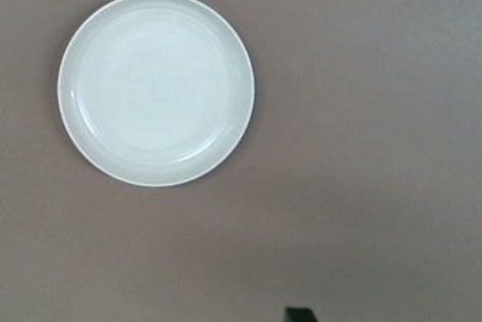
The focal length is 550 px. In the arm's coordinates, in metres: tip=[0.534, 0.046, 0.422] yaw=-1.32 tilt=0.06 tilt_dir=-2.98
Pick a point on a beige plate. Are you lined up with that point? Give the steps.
Beige plate: pixel (154, 87)
Where the gripper would land: (150, 105)
Gap right in the image ≈ 0.004 m
Gap up in the image ≈ 0.019 m
Image right, in the arm's axes = (cos(yaw), sin(yaw)) = (cos(-1.32), sin(-1.32)) = (0.248, -0.969)
Image up, in the arm's axes = (-sin(yaw), cos(yaw)) = (0.969, 0.248)
Move = gap right × image right + gap up × image up = 0.004 × (0.248, -0.969) + 0.019 × (0.969, 0.248) = (0.019, 0.001) m
Goal = tip + move = (0.534, 0.046) + (0.019, 0.001) = (0.553, 0.047) m
Distance to move = √(0.019² + 0.001²) = 0.019 m
Lined up (within 0.02 m)? 0.019 < 0.02, so yes
